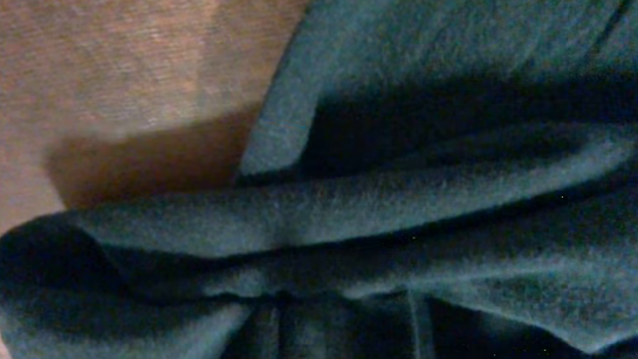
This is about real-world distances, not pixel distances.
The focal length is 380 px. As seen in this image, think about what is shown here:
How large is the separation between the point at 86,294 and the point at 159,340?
0.023 metres

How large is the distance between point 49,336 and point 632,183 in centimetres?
13.7

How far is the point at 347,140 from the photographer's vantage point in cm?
8.9

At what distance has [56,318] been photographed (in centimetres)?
8.8

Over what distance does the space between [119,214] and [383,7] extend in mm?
74

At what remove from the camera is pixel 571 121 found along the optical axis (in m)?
0.085

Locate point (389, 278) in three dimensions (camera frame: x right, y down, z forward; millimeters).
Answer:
(16, 23, 88)

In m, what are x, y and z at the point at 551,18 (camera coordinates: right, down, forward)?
(0.046, -0.032, 0.076)

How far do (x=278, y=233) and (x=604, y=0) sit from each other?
0.266 ft

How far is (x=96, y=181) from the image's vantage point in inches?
4.01

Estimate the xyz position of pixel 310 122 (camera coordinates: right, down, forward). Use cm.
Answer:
(-0.2, -1.3, 8.5)

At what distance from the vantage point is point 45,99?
93 mm

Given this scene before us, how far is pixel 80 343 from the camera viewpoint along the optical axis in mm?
88

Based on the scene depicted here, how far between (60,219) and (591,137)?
12.0 centimetres

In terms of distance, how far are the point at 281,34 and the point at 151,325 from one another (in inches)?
2.98

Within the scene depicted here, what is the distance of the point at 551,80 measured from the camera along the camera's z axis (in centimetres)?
8.2

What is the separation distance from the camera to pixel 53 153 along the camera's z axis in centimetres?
9.9

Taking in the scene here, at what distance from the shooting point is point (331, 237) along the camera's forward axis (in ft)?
0.293
